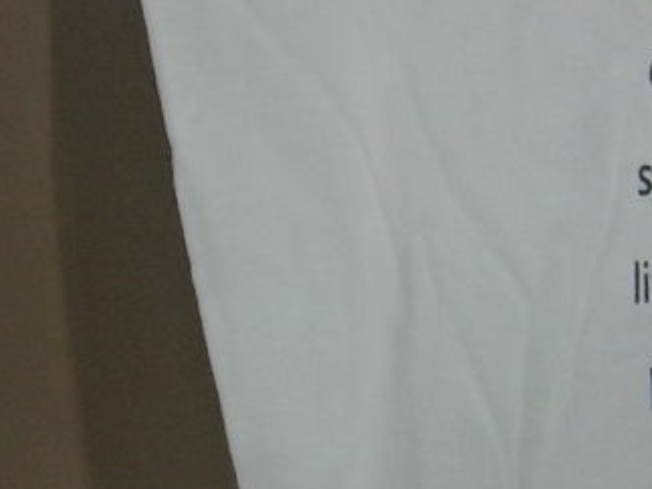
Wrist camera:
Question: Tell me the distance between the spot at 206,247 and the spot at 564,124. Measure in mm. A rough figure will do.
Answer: 83mm

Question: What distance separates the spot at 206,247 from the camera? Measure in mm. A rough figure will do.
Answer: 186mm

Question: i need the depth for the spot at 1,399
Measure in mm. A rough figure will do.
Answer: 194mm

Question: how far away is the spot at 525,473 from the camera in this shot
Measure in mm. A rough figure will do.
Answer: 206mm

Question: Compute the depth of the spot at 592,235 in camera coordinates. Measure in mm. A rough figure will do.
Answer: 210mm

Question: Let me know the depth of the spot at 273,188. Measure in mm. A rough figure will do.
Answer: 190mm

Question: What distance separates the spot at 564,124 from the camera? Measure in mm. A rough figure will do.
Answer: 208mm

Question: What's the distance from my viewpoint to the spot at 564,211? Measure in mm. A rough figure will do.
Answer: 209mm

